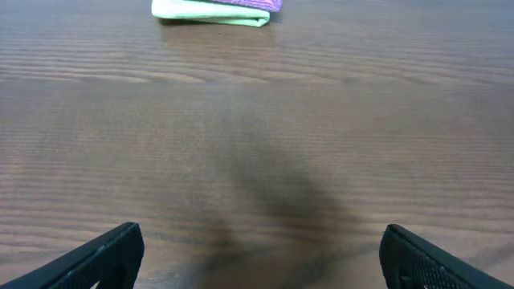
Measured along the approach axis, the fingertips are short of the light green cloth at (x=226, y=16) by 32.3 cm.
To center the light green cloth on the tool axis, the gripper moves 4.5 cm left and 7.4 cm up.
